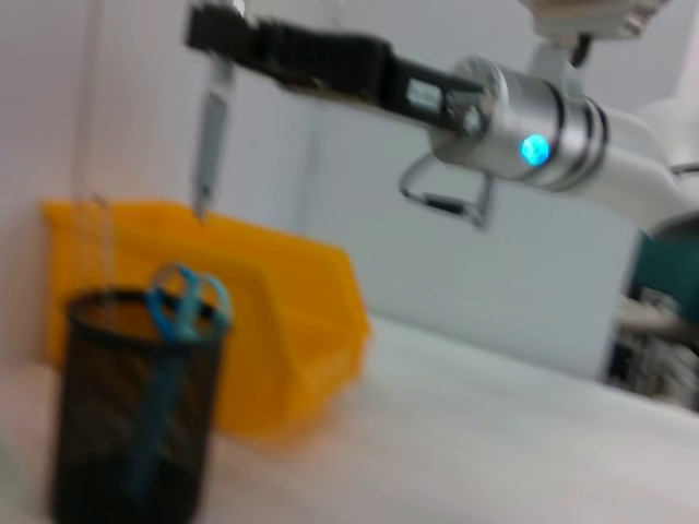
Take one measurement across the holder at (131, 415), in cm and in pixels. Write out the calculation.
Physical size ≈ 7.0 cm
Edges: (62, 404), (211, 416)
Size in pixels = √((211 - 62)² + (416 - 404)²) = 149 px
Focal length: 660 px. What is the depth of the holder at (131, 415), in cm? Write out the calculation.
Depth = focal length · physical size / size in pixels = 660 · 7.0 / 149 = 31.0 cm
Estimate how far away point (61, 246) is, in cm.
48.0
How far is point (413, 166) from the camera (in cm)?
81.2
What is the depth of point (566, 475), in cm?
50.0
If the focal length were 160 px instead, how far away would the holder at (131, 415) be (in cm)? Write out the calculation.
Depth = focal length · physical size / size in pixels = 160 · 7.0 / 149 = 7.5 cm
